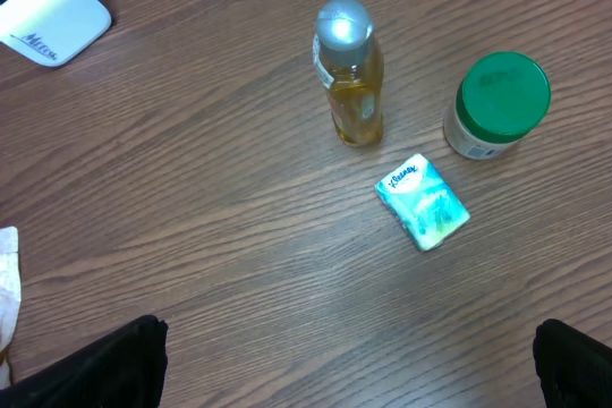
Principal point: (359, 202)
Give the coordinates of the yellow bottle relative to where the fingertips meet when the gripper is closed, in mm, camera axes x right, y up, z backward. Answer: (-7, 120, -108)
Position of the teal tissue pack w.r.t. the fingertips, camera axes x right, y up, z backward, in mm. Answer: (50, 42, -227)
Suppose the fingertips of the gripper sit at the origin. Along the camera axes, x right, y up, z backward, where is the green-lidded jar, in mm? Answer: (103, 105, -175)
